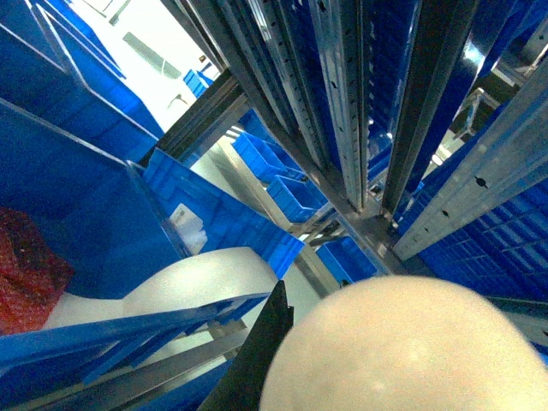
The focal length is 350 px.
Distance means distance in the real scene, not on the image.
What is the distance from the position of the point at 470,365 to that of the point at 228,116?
2.848ft

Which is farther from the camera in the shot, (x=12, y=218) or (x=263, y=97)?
(x=263, y=97)

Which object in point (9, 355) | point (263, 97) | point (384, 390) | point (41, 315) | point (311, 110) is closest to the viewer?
point (384, 390)

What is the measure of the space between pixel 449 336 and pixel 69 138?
2.032 feet

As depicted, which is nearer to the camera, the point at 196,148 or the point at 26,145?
the point at 26,145

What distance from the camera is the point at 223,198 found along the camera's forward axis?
0.698 metres

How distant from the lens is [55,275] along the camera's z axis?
0.532 m

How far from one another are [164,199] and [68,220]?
177 mm

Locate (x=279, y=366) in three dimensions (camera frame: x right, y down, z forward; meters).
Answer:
(-0.001, 0.035, 0.078)

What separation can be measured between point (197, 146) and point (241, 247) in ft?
1.109

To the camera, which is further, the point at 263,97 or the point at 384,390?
the point at 263,97

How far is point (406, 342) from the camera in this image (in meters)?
0.067

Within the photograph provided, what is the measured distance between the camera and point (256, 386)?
8.3 centimetres

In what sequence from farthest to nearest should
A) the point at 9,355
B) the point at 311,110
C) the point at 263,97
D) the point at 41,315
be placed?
the point at 263,97
the point at 311,110
the point at 41,315
the point at 9,355

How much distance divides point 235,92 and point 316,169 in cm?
28.0

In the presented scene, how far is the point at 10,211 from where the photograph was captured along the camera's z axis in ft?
1.742

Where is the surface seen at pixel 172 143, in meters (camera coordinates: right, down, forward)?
(-0.275, -0.174, 0.859)

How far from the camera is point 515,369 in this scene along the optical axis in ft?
0.206

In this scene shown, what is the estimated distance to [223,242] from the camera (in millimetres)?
694

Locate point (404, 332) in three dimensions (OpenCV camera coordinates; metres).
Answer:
(0.024, 0.024, 0.068)

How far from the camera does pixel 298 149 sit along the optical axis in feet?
2.932

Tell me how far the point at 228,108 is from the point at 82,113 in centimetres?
35.1

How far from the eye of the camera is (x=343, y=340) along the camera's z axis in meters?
0.072
